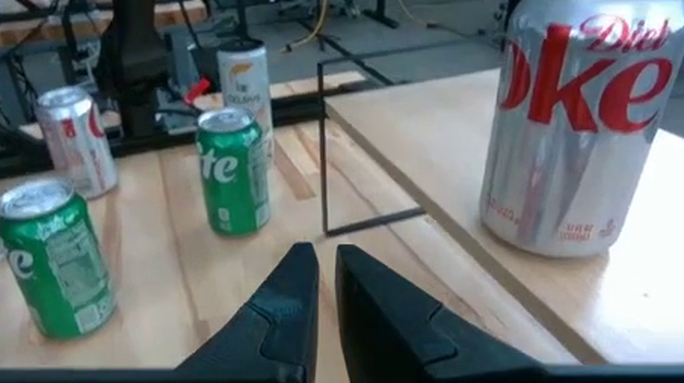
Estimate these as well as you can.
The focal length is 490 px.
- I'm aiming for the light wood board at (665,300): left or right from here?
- The answer is right.
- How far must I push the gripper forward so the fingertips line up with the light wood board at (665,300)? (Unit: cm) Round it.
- 8 centimeters in the pointing direction.
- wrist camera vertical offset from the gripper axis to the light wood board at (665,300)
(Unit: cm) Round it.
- Offset is 6 centimeters down.
